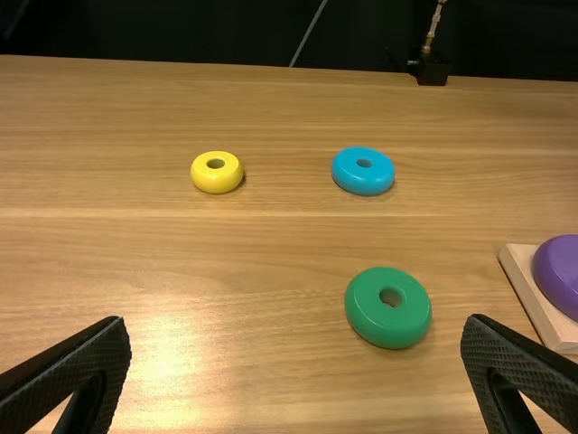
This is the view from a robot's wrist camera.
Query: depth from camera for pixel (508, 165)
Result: 40.1 cm
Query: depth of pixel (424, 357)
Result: 22.3 cm
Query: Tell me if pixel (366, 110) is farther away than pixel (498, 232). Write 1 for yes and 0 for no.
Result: 1
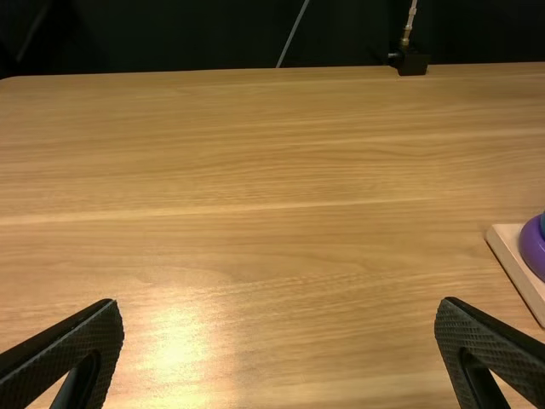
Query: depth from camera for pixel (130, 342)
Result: 21.6 cm
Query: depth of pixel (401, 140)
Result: 40.2 cm
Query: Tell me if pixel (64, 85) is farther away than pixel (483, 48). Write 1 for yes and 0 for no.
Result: 0
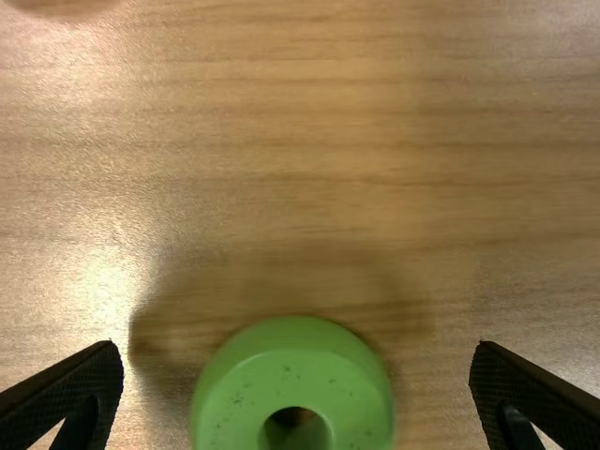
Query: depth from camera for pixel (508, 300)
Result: 10.7 cm
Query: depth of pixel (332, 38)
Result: 9.7 cm
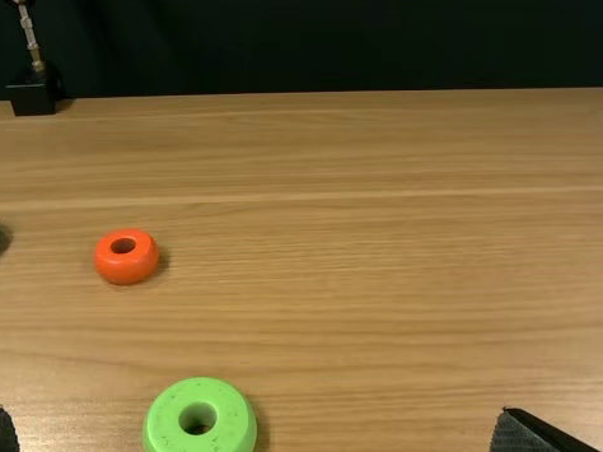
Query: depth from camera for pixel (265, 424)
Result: 24.2 cm
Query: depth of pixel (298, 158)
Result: 47.0 cm
